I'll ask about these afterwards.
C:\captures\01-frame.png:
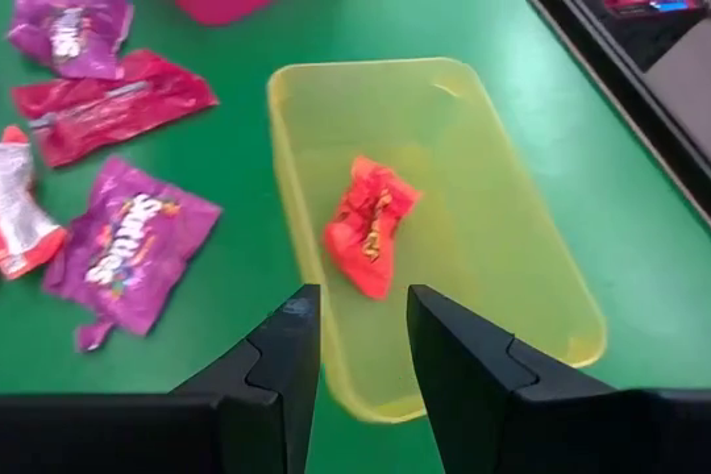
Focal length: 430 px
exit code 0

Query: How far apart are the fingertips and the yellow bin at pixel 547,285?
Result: About 5.8 inches
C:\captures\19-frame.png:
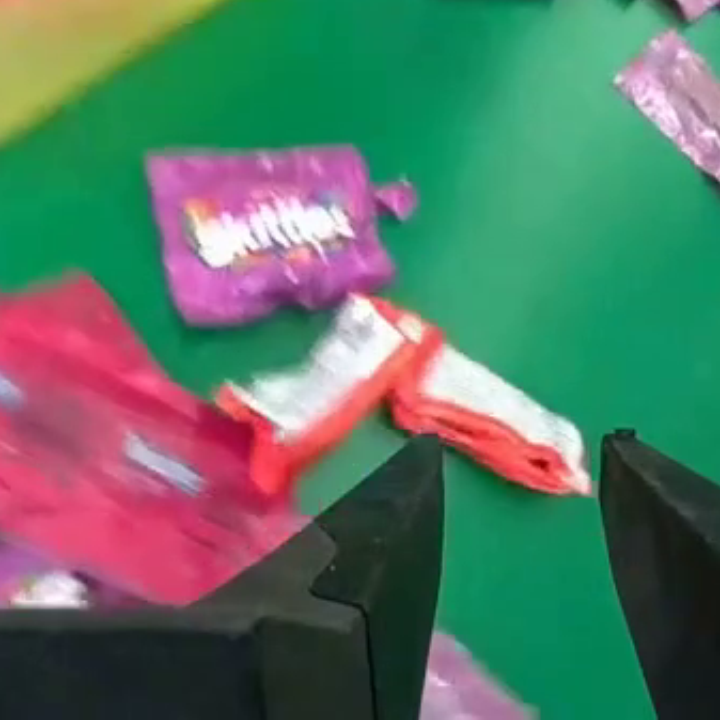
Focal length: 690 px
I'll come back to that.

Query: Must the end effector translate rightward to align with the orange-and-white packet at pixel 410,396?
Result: No
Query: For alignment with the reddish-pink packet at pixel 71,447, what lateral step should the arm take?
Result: Left: 4.9 inches
